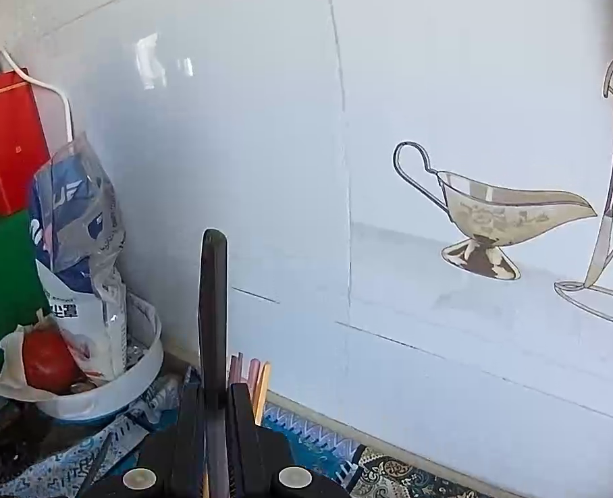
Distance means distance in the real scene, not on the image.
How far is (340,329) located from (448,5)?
0.877 feet

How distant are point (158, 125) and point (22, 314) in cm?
33.9

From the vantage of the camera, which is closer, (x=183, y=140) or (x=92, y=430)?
(x=183, y=140)

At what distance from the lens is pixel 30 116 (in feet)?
1.469

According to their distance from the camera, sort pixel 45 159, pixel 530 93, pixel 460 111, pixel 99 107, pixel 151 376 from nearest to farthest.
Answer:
pixel 530 93 → pixel 460 111 → pixel 99 107 → pixel 151 376 → pixel 45 159

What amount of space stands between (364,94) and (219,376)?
0.212 m

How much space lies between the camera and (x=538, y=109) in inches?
8.00

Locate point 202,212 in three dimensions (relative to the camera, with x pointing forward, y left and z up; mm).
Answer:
(387, 98, 36)

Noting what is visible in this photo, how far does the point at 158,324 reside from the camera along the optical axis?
46.6 centimetres

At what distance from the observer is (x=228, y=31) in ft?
0.918

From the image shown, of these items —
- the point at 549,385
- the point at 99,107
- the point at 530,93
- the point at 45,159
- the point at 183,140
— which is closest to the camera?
the point at 530,93

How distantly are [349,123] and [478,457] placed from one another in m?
0.303

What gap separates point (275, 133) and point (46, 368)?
0.351m

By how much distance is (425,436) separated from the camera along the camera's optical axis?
0.355 m

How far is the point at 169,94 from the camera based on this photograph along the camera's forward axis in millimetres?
337

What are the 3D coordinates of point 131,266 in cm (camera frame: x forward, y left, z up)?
(49.8, 22.2, -2.0)

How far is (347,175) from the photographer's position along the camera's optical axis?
0.291 metres

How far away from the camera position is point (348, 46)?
245 millimetres

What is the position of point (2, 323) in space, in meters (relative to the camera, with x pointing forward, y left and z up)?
(0.441, 0.400, -0.094)

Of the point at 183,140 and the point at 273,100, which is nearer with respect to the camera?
the point at 273,100

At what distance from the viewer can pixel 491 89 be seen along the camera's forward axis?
21.4cm

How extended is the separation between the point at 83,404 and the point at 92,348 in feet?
0.211

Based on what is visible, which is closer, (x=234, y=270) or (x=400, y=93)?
(x=400, y=93)
